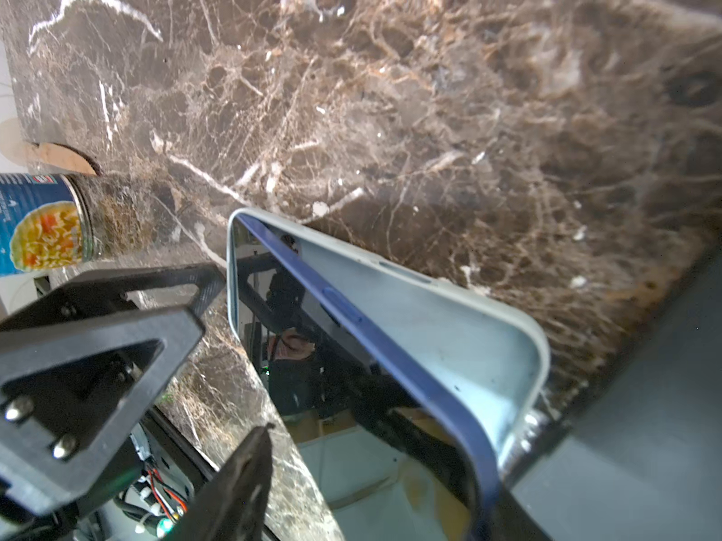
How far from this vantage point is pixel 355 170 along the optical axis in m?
0.123

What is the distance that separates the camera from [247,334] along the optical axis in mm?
167

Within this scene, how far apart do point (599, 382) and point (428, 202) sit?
7.5cm

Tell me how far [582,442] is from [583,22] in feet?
0.377

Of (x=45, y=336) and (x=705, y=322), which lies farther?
(x=45, y=336)

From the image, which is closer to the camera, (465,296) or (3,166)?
(465,296)

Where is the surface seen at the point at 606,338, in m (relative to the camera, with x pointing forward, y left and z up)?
(0.092, -0.073, -0.019)

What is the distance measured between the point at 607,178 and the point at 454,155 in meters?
0.043

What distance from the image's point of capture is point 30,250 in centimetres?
25.1

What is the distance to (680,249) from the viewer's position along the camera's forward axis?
3.13 inches

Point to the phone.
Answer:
(320, 374)

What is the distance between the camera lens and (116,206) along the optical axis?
24.4cm

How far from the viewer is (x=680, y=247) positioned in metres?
0.079

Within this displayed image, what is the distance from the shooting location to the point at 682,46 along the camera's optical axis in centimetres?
7.2

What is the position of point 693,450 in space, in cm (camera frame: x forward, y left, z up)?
(8.4, -9.0, -4.6)

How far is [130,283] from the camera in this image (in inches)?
6.55

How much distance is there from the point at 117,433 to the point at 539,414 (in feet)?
0.532
